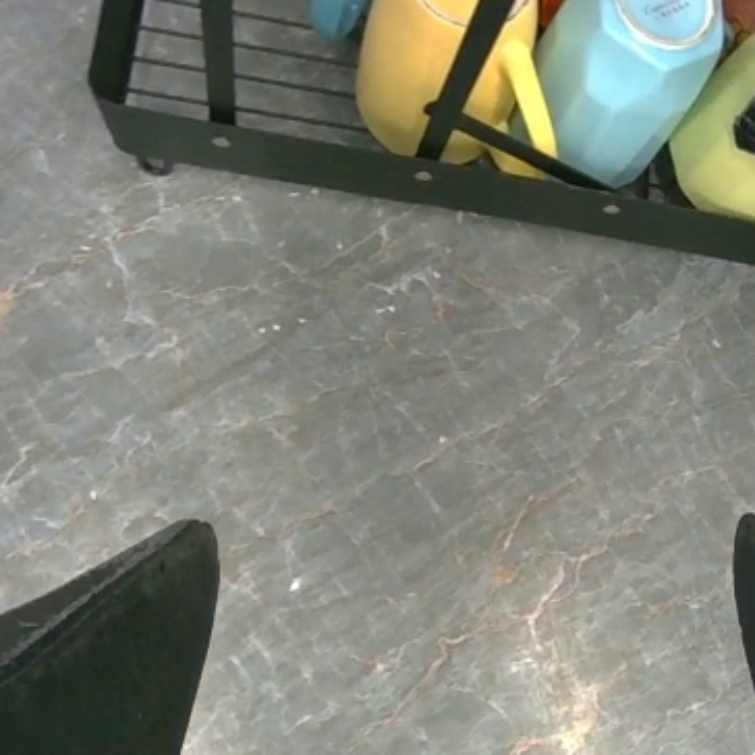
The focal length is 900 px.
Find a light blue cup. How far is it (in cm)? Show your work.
Location: (631, 42)
Edge pixels: (559, 13), (691, 103)
Span in the image = √((691 - 559)² + (103 - 13)²) = 160 px
Physical span ≈ 7.1 cm
Depth = focal length · physical span / span in the image = 900 · 7.1 / 160 = 39.9 cm
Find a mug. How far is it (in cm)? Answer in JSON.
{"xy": [741, 185], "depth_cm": 43.4}
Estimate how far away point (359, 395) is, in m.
0.47
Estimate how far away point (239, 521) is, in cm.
44.6
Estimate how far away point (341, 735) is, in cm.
44.1
